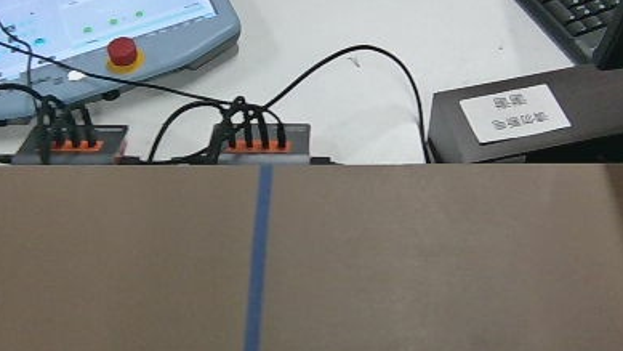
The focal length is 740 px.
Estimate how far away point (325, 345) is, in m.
0.47
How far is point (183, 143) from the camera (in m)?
0.70
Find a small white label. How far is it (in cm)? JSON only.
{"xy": [518, 112], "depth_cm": 62.1}
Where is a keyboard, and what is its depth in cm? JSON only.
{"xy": [572, 0], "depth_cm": 77.9}
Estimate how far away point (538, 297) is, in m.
0.48
